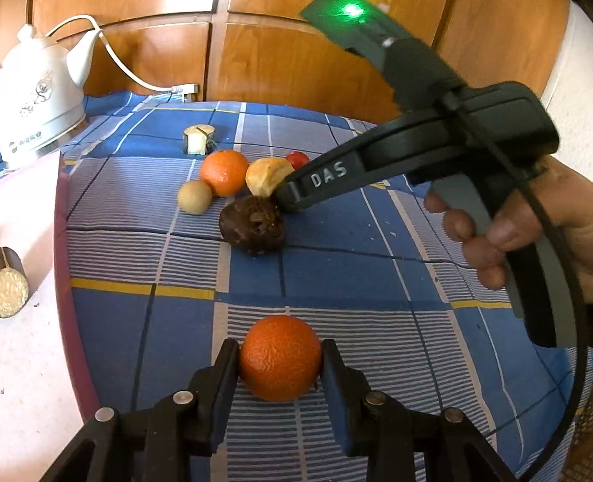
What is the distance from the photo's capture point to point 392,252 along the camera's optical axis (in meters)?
0.215

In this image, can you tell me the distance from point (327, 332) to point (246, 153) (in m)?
0.205

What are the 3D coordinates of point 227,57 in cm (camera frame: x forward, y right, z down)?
(36.2, -10.7, -31.4)

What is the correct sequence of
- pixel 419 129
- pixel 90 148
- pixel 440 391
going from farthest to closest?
pixel 90 148 > pixel 440 391 > pixel 419 129

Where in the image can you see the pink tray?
(11, 387)

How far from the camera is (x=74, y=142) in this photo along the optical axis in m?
0.238

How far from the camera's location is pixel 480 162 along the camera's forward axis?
7.8 cm

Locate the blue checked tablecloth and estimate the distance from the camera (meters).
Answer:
[367, 287], 0.180 meters

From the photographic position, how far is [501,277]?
0.340ft

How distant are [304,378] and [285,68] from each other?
0.461 meters

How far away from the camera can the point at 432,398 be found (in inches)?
5.02

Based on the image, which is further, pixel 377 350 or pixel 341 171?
pixel 377 350

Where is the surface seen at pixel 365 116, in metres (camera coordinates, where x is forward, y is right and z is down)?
(0.473, 0.137, -0.247)

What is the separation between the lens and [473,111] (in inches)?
2.72

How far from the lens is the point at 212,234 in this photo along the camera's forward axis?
18.0 cm

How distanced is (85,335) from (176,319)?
5.5 cm

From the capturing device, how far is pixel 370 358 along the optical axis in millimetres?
141

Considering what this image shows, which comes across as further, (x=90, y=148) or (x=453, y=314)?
(x=90, y=148)

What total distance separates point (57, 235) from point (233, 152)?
14.5 centimetres

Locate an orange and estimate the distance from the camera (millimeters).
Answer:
(280, 357), 95 millimeters
